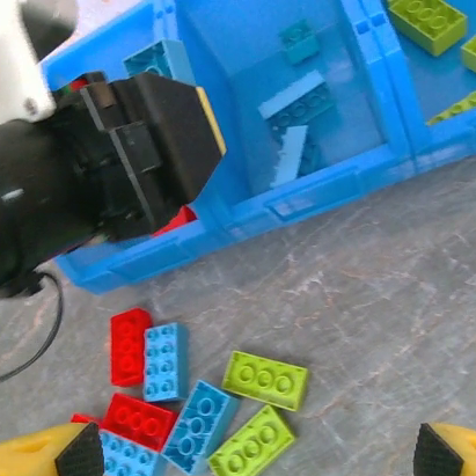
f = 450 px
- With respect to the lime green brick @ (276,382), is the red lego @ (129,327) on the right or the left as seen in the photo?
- left
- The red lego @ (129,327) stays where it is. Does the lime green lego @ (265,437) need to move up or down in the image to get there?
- up
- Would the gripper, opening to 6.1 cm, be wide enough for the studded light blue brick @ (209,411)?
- yes
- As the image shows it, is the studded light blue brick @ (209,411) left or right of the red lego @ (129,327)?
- right
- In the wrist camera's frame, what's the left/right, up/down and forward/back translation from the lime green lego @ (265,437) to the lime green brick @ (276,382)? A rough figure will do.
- 1 cm to the right; 4 cm up; 1 cm forward
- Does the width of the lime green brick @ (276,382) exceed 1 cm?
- yes
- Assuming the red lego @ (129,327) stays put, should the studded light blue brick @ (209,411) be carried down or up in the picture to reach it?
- up
